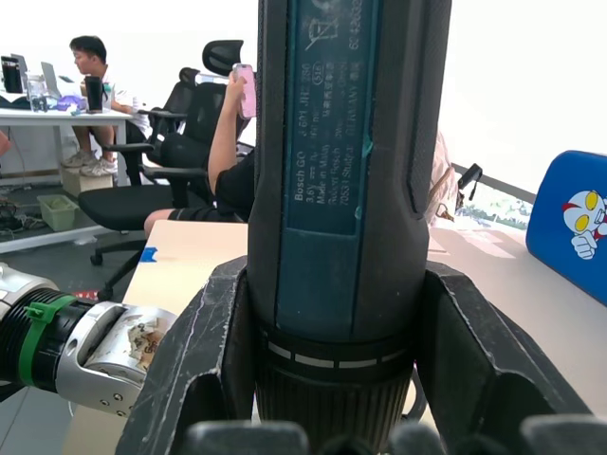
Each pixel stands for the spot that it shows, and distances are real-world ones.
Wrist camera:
the spot at pixel (x=282, y=92) / the spot at pixel (x=45, y=314) distance: 219 mm
depth at the spot at pixel (x=124, y=388): 194 mm
electric screwdriver in frame: Y
